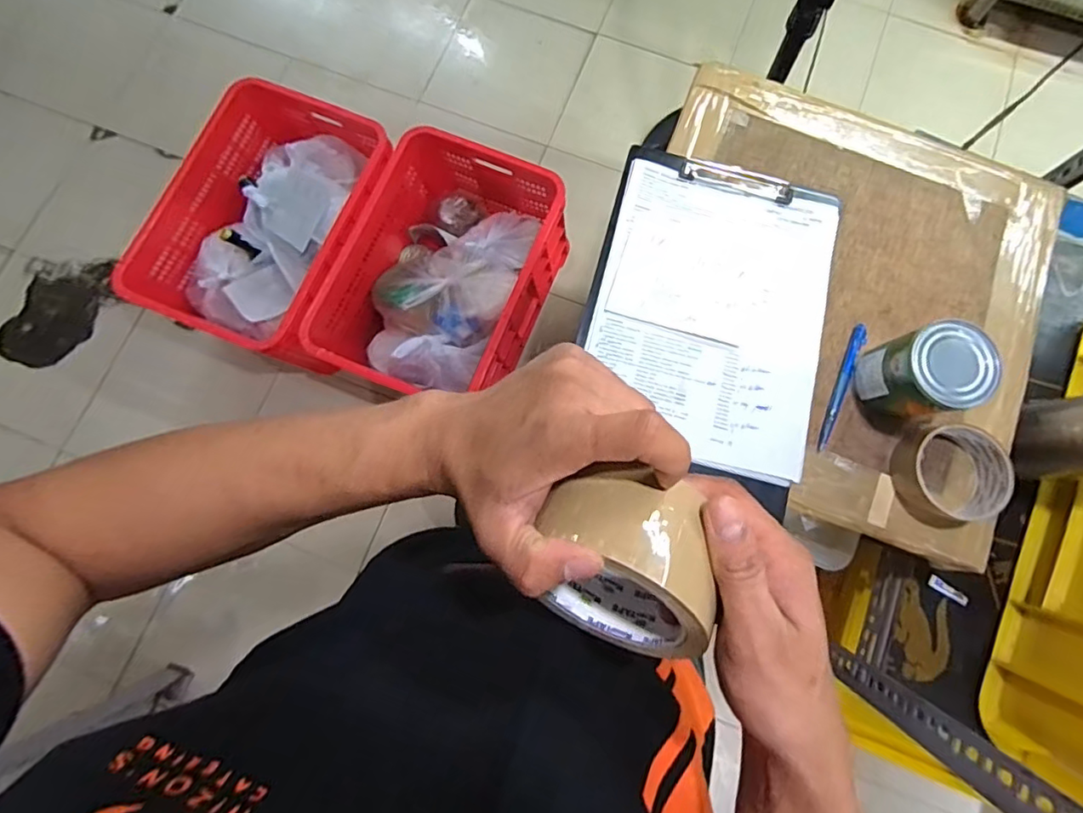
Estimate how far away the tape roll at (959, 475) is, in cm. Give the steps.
Edge pixels: (888, 473), (1014, 473)
Actual size across the view ≈ 11.4 cm
Size in pixels = 1014 - 888 = 126 px
Focal length ≈ 570 px
Depth = focal length · actual size / size in pixels = 570 · 11.4 / 126 = 51.6 cm
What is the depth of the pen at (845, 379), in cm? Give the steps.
Edge pixels: (864, 324), (817, 449)
Actual size across the view ≈ 12.9 cm
Size in pixels = √((864 - 817)² + (449 - 324)²) = 134 px
Depth = focal length · actual size / size in pixels = 570 · 12.9 / 134 = 54.9 cm
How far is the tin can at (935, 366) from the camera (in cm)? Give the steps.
Edge pixels: (850, 384), (1000, 358)
Actual size across the view ≈ 13.3 cm
Size in pixels = √((1000 - 850)² + (384 - 358)²) = 152 px
Depth = focal length · actual size / size in pixels = 570 · 13.3 / 152 = 49.9 cm
